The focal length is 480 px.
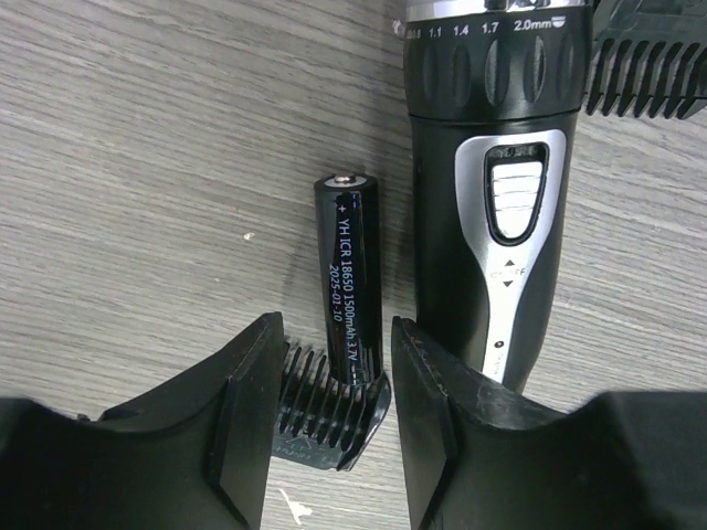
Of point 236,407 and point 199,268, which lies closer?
point 236,407

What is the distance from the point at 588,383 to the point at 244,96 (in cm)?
16.1

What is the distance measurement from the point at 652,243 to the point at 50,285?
19.7cm

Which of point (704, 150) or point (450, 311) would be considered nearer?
point (450, 311)

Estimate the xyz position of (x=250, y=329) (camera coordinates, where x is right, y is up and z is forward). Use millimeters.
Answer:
(-28, -17, 126)

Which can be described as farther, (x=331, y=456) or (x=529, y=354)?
(x=331, y=456)

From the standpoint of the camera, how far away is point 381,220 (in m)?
0.149

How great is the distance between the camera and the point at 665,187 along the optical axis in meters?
0.152

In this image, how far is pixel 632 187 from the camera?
0.151 meters

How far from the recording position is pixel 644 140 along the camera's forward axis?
0.145 metres

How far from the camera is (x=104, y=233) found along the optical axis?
0.143m

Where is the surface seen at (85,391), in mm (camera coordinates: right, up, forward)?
(-96, -45, 168)

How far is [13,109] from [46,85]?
12mm

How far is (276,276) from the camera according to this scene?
154 mm

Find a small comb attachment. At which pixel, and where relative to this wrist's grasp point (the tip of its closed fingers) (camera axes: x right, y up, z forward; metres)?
[334, 400], offset (0.000, -0.029, 0.019)

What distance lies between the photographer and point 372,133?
0.137m

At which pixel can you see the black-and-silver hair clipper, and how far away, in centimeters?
[488,199], 10.6 centimeters

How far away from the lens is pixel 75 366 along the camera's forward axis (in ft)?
0.535

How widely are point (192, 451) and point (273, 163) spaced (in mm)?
95
